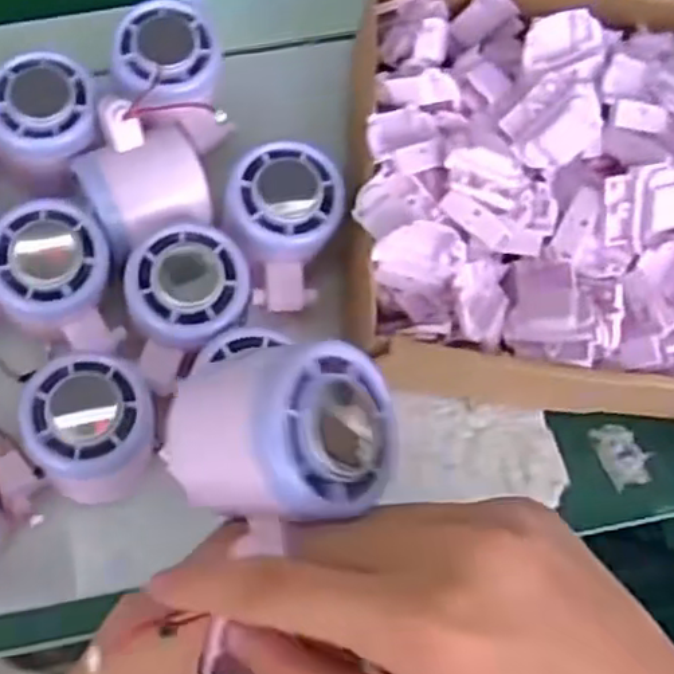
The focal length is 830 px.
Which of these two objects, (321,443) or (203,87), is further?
(203,87)

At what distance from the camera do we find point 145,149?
384 millimetres

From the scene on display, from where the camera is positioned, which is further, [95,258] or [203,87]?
[203,87]

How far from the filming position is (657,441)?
45.7cm

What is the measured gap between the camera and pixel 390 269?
1.233 feet

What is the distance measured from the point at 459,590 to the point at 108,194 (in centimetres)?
24.6

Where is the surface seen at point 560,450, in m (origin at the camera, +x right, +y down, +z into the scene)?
(0.104, 0.055, 0.438)

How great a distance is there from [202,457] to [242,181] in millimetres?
165

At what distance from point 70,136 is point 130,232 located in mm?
58

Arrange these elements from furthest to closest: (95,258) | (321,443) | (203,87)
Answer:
(203,87), (95,258), (321,443)

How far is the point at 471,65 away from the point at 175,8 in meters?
0.147

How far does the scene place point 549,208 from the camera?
40.0cm

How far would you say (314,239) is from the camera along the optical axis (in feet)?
1.276

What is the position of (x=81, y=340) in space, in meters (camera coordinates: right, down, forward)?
(-0.120, 0.002, 0.372)

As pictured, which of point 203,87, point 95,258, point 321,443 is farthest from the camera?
point 203,87

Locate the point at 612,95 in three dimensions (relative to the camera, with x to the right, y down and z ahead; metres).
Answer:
(0.119, -0.109, 0.406)

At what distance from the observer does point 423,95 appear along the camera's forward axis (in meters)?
0.397

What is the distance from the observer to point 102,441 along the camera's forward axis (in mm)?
333

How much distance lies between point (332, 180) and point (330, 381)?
164mm

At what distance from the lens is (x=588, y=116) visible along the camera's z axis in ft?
1.284

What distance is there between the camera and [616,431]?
1.494 ft

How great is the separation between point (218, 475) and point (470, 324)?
0.153 m
